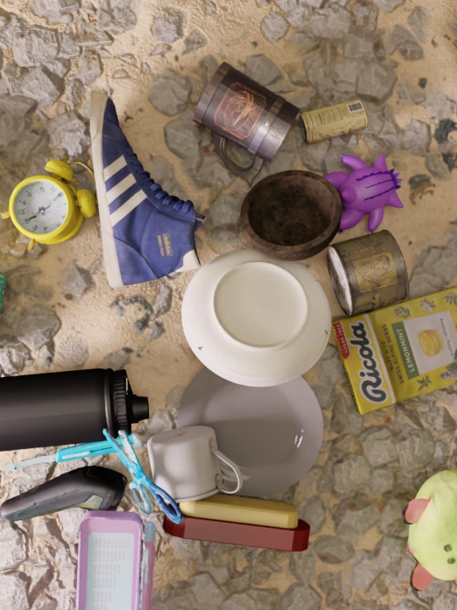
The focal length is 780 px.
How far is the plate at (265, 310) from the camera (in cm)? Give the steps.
Edges: (180, 317), (331, 317)
Physical span ≈ 17.9 cm
Span in the image = 331 - 180 = 151 px
Depth = focal length * physical span / span in the image = 780 * 17.9 / 151 = 92.5 cm
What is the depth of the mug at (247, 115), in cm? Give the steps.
Edges: (200, 97), (280, 147)
Physical span ≈ 11.5 cm
Span in the image = sqrt((280 - 200)^2 + (147 - 97)^2) = 94 px
Depth = focal length * physical span / span in the image = 780 * 11.5 / 94 = 95.4 cm
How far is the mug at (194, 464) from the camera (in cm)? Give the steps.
Edges: (154, 481), (238, 465)
Physical span ≈ 10.0 cm
Span in the image = sqrt((238 - 154)^2 + (481 - 465)^2) = 86 px
Depth = focal length * physical span / span in the image = 780 * 10.0 / 86 = 90.7 cm
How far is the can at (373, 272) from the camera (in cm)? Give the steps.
Edges: (332, 282), (405, 262)
Physical span ≈ 9.2 cm
Span in the image = sqrt((405 - 332)^2 + (282 - 262)^2) = 76 px
Depth = focal length * physical span / span in the image = 780 * 9.2 / 76 = 94.4 cm
